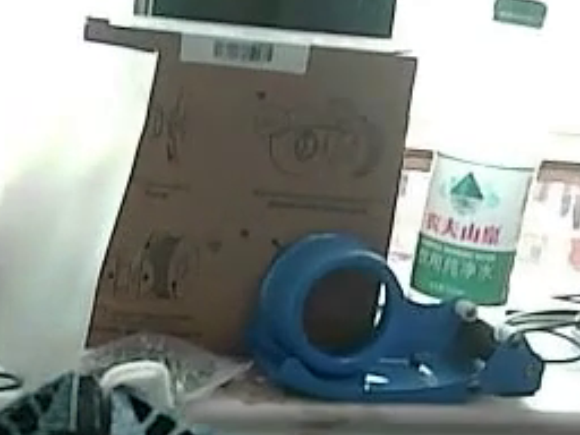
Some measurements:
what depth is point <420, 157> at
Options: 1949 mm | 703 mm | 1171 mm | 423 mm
703 mm
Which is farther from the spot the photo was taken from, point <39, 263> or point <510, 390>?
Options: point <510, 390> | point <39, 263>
point <510, 390>
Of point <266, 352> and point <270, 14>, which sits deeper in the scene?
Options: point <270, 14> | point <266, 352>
point <270, 14>
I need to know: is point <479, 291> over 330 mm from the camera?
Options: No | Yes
Yes
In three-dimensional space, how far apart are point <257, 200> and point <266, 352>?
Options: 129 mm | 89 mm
89 mm
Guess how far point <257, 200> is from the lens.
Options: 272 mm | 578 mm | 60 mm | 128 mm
578 mm
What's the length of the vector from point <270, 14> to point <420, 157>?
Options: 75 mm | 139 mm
139 mm
